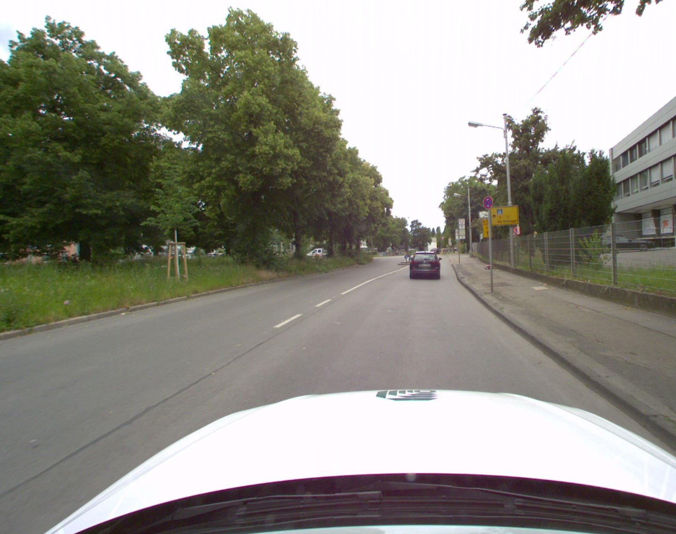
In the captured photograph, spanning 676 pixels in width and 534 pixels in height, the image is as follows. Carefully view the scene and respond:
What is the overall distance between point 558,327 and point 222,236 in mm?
40509

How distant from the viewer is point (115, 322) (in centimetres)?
936

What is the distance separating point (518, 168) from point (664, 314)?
16.1 m

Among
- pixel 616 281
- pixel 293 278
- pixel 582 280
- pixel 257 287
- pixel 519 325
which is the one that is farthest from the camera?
pixel 293 278

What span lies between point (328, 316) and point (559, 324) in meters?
5.00

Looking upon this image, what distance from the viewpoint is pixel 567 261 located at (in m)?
10.9

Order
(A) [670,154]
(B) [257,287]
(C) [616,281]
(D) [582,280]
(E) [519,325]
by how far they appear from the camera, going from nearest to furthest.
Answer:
(E) [519,325] < (C) [616,281] < (D) [582,280] < (B) [257,287] < (A) [670,154]

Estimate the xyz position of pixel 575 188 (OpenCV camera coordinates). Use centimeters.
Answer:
(894, -291, 1233)

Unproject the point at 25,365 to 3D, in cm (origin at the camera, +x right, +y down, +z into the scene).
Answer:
(-418, 131, 592)

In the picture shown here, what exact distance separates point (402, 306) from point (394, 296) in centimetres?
269

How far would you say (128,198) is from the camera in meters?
21.8

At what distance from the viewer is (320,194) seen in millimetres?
29934

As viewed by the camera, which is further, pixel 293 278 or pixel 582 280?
pixel 293 278

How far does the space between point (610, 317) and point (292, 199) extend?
76.1ft

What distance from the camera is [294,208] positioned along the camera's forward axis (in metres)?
27.6

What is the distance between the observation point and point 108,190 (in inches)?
904

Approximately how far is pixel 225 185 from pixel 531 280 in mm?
15475

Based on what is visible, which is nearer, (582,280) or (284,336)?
(284,336)

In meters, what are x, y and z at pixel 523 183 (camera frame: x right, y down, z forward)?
(10.92, -4.81, 19.78)

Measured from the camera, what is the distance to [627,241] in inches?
292

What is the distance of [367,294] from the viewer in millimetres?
13300

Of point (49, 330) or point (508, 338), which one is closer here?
point (508, 338)

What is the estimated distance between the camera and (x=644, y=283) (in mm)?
6988
